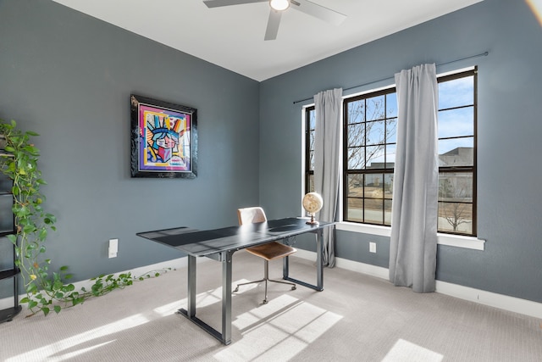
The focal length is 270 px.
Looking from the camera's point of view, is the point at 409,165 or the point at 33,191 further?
the point at 409,165

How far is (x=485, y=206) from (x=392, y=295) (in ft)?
3.91

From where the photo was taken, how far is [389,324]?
2.13 metres

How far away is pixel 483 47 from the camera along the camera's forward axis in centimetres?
249

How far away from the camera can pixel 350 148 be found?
3543mm

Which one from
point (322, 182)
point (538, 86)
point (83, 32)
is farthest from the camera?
point (322, 182)

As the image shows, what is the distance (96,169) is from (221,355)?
7.16 ft

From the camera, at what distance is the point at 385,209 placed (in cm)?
326

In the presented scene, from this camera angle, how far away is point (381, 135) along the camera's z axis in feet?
10.9

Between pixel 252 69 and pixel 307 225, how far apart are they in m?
2.59

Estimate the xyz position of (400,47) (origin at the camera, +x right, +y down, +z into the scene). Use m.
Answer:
(1.43, -1.48, 3.01)

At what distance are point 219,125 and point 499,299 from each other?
3.66 m

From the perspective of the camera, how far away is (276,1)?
211cm

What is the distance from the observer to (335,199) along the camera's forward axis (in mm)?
3490

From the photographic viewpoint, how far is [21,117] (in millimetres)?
2381

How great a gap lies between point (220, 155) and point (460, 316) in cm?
324

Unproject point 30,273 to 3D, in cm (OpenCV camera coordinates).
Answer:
(-212, 81, 240)

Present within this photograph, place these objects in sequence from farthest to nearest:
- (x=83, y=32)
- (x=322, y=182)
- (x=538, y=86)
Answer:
(x=322, y=182) > (x=83, y=32) > (x=538, y=86)

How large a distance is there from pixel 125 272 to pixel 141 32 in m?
2.68

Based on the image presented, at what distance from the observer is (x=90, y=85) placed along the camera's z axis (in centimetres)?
275

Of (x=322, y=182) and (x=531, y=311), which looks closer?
(x=531, y=311)

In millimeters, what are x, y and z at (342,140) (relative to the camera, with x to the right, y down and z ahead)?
(939, -534, 3566)

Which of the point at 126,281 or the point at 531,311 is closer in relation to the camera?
the point at 531,311
